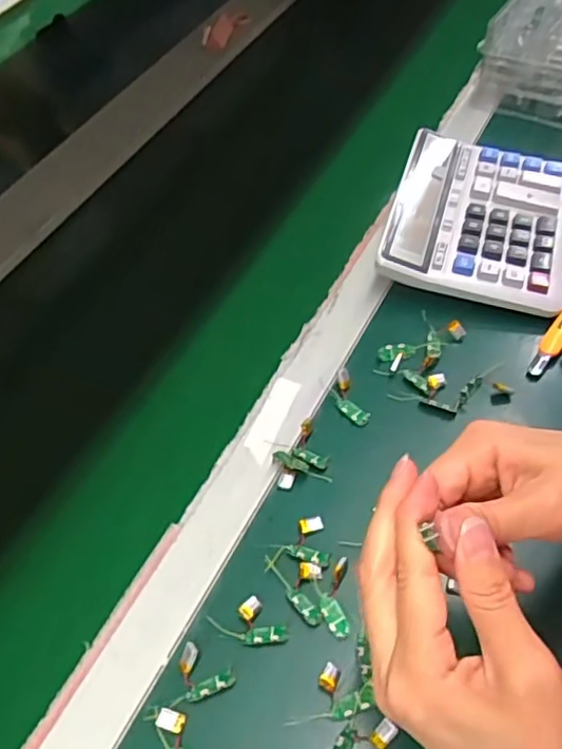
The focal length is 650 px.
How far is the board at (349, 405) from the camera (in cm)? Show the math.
Endpoints: (338, 372), (365, 426)
True span ≈ 4.6 cm
Span in the image = √((365 - 338)² + (426 - 372)²) = 60 px
Distance from the camera = focal length × true span / span in the image = 650 × 4.6 / 60 = 49.8 cm
